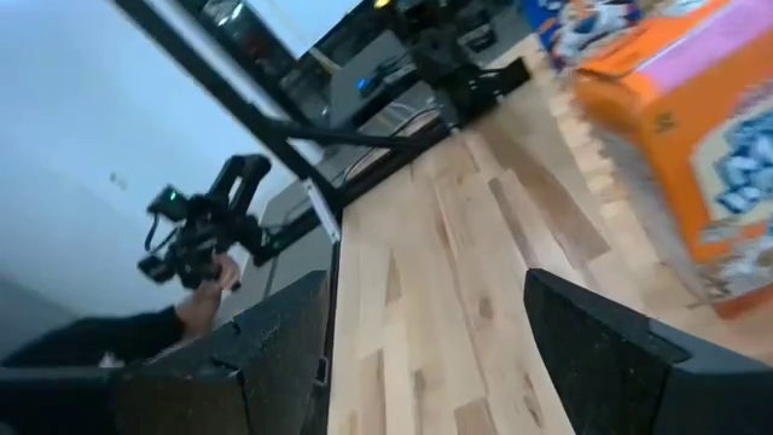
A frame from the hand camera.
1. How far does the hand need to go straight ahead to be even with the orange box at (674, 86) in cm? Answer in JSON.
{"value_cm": 3.7}
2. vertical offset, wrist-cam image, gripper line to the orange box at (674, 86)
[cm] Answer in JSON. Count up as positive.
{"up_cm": 5.1}
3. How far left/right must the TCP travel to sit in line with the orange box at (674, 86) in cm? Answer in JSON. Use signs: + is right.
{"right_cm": 8.0}
